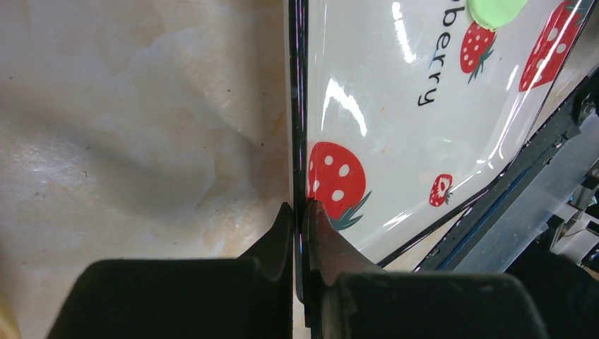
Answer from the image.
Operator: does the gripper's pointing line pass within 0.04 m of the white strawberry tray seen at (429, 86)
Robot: no
